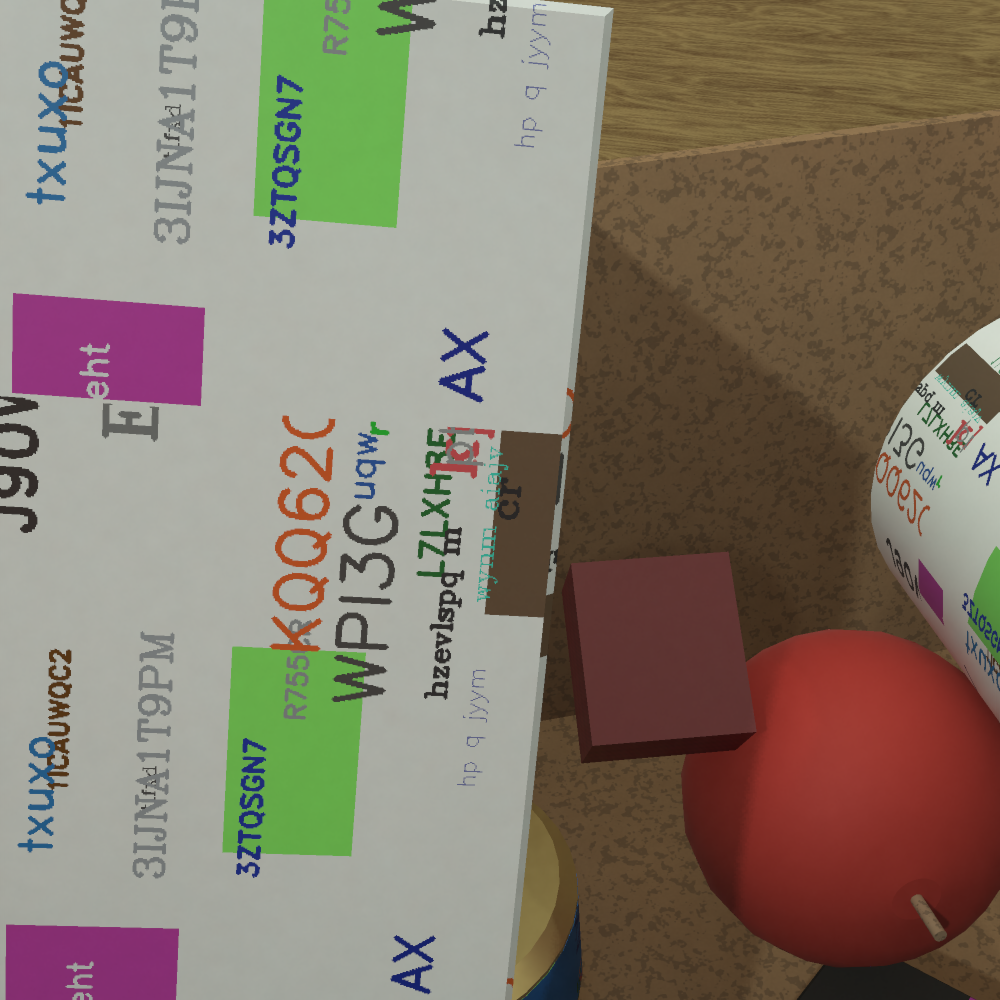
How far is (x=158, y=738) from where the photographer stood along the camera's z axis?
0.129 m

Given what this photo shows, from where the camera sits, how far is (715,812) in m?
0.290

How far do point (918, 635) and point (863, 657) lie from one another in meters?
0.156

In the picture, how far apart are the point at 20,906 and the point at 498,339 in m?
0.067

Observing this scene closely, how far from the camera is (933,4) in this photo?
8.713ft

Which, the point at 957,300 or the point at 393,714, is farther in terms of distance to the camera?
the point at 957,300

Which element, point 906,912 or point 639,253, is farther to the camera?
point 639,253

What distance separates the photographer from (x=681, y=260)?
0.358m

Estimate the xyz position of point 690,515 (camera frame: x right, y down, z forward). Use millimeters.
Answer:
(53, 4, 398)

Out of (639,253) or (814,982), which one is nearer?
(814,982)

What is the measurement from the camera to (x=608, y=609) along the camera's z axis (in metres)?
0.277

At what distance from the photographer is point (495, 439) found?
0.411 feet

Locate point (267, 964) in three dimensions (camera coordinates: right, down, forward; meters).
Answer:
(-0.022, 0.044, 0.135)

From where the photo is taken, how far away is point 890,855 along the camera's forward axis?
0.274 meters

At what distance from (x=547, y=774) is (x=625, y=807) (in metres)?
0.026

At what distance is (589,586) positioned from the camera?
0.279m

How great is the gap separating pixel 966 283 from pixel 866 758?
0.511 ft

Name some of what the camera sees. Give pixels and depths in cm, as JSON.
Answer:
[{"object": "block", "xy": [656, 657], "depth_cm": 27.4}]
